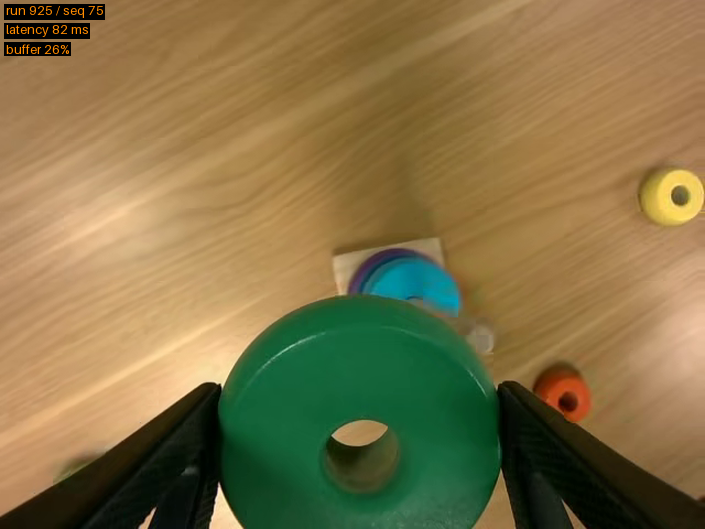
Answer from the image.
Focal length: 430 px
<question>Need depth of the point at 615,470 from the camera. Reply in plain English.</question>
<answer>The z-distance from the camera to the point at 615,470 is 5.7 cm.</answer>
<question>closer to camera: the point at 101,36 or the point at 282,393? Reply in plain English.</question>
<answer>Of the point at 101,36 and the point at 282,393, the shallower in depth is the point at 282,393.</answer>
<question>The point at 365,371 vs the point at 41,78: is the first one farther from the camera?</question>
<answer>No.</answer>
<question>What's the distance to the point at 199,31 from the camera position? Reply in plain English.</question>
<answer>In this image, the depth of the point at 199,31 is roughly 32.8 cm.</answer>
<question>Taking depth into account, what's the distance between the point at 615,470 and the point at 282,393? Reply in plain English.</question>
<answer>The Euclidean distance from the point at 615,470 to the point at 282,393 measures 5.3 cm.</answer>
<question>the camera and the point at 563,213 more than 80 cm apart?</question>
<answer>No.</answer>
